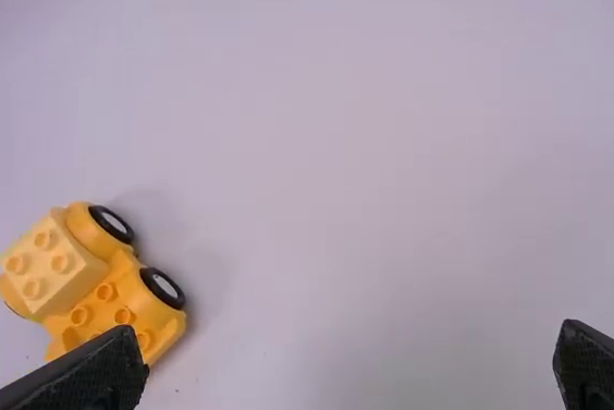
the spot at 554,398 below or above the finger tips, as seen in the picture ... Below.
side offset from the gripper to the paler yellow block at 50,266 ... 13.6 centimetres left.
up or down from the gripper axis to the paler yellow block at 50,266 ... Down.
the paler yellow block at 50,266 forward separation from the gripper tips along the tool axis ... 8.9 centimetres.
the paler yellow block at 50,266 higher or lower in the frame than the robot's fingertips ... Higher.
